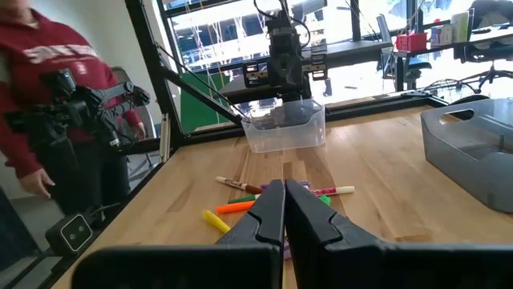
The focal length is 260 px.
1. Quick one: lateral offset from the jaws to the pink marker seen at 342,189?
a: 0.118 m right b: 0.118 m left
a: 0.118 m right
2. Still short of the pink marker seen at 342,189 after the jaws advance 0.13 m straight ahead?
a: Yes b: No
a: Yes
